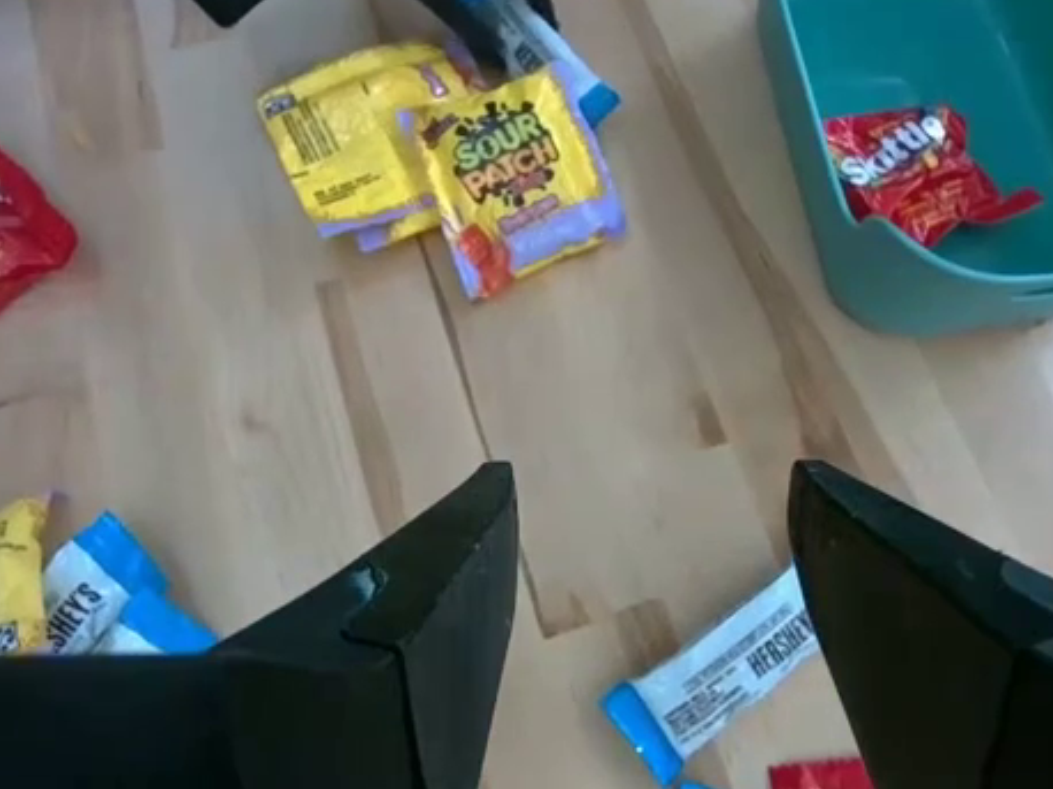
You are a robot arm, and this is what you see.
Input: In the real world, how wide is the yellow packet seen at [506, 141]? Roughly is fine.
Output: approx. 7 cm
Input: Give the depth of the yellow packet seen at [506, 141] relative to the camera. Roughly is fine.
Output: approx. 29 cm
